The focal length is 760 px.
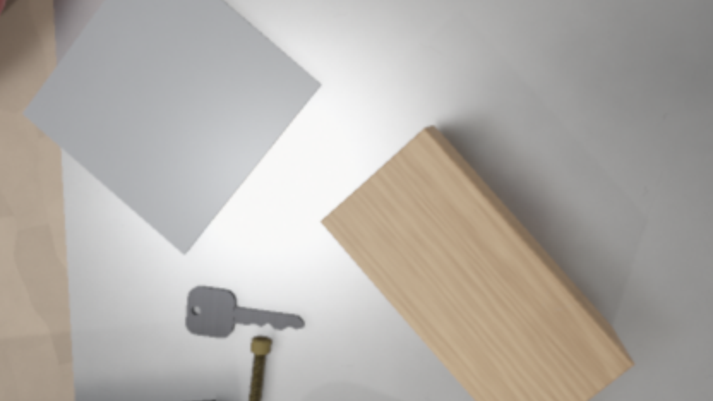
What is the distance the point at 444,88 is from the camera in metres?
0.314

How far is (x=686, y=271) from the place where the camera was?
1.004 ft

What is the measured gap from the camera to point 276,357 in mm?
339

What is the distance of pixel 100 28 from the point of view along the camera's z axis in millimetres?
332

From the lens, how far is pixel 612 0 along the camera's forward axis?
29.9cm

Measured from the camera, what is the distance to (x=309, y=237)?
1.084 ft

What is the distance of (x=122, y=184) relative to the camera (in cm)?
33.8
